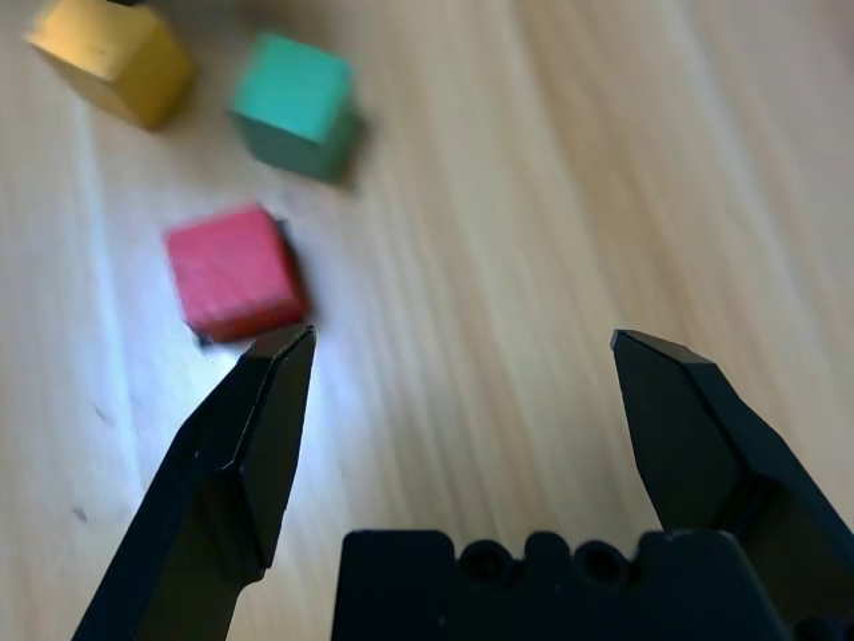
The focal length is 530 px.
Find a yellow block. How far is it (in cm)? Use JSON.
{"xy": [116, 52], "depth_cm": 21.9}
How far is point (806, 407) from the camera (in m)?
0.234
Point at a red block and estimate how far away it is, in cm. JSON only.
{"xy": [238, 283], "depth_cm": 19.8}
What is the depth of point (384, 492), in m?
0.219
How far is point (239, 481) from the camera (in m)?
0.080
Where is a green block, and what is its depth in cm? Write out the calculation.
Pixel: (291, 110)
Endpoints: (277, 166), (316, 50)
Apparent size = sqrt((316 - 277)^2 + (166 - 50)^2) = 122 px
True size ≈ 5.4 cm
Distance from the camera = focal length * true size / apparent size = 530 * 5.4 / 122 = 23.5 cm
